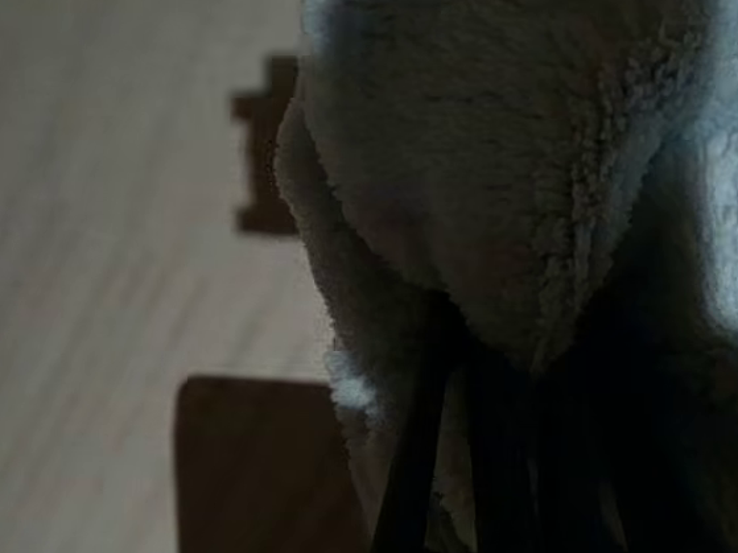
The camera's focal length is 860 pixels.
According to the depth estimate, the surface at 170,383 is 15.7 cm from the camera.
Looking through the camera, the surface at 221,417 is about 15.5 cm away.
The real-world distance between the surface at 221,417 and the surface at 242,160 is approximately 4.5 cm.
